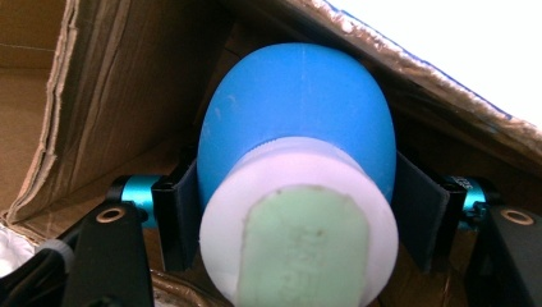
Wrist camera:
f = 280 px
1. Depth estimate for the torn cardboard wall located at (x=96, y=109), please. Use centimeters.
10
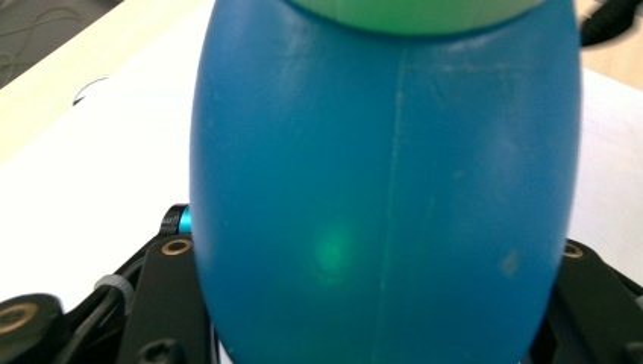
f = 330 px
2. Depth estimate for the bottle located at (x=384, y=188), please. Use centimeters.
5
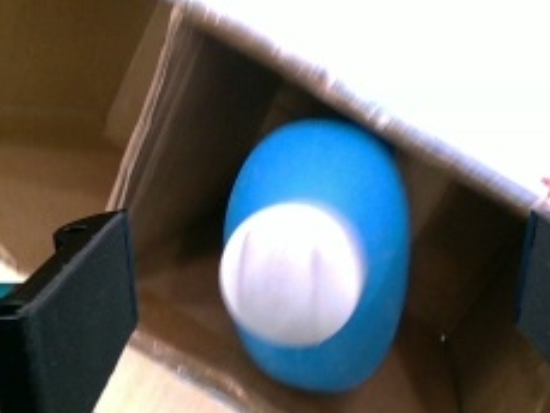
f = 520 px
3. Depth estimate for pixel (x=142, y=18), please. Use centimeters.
32
